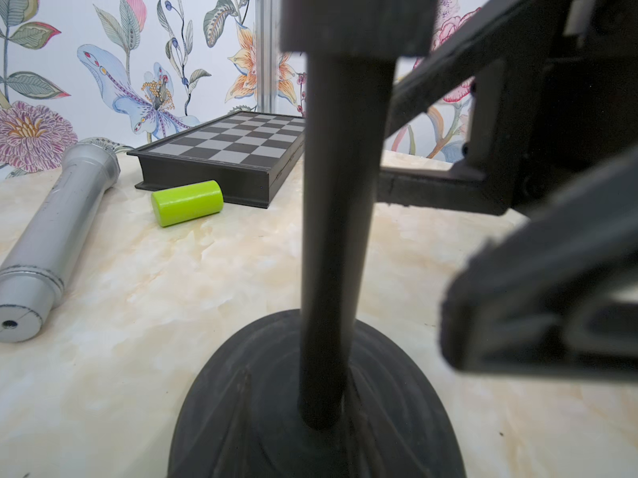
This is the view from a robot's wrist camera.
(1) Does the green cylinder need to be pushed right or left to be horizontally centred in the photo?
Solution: right
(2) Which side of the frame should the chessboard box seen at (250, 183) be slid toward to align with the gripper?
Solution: right
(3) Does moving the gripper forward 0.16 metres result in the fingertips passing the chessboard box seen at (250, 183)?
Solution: No.
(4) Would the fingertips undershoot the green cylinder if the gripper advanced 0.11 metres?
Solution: Yes.
